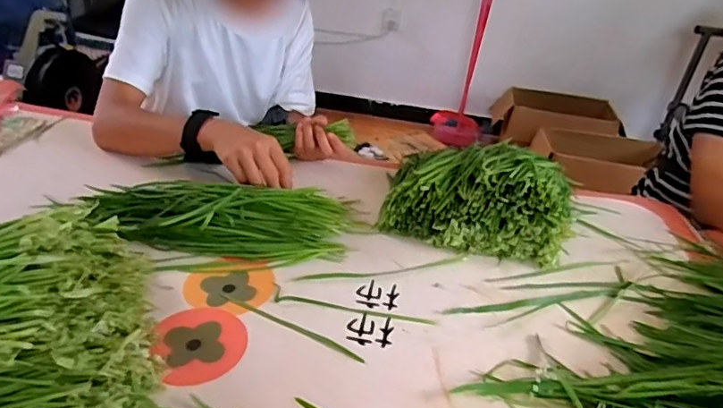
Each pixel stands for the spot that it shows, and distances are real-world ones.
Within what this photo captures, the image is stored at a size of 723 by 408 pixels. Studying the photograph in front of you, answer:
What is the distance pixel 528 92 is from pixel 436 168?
80.51 inches

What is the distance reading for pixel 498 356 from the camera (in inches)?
20.52

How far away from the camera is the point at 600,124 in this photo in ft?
7.620

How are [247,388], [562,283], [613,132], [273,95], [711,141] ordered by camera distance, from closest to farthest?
[247,388] → [562,283] → [711,141] → [273,95] → [613,132]

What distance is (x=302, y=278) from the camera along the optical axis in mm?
599

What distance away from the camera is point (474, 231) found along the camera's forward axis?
2.176 ft

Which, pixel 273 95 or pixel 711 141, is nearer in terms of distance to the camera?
pixel 711 141

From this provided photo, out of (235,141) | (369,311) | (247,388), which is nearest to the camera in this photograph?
(247,388)

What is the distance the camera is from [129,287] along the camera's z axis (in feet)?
1.627

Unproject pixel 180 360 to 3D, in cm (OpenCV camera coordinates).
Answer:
(-16.4, 14.2, 48.5)

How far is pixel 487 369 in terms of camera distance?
1.658ft

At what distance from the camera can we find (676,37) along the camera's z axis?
240.3 centimetres

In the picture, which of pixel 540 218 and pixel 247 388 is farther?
pixel 540 218

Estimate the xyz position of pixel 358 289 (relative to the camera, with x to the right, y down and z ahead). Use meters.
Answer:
(-0.003, 0.095, 0.595)

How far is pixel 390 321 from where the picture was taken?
21.83 inches

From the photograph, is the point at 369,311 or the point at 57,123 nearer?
the point at 369,311

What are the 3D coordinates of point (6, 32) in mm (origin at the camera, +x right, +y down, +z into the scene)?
(-1007, -485, 1538)

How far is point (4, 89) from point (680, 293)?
1109 mm

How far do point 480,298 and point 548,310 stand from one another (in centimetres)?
7.3

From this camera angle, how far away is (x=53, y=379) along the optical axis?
380 millimetres

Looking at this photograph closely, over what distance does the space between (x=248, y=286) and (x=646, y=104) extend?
8.018 feet

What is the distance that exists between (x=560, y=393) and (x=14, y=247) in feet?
1.548

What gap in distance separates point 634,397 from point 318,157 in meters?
0.547
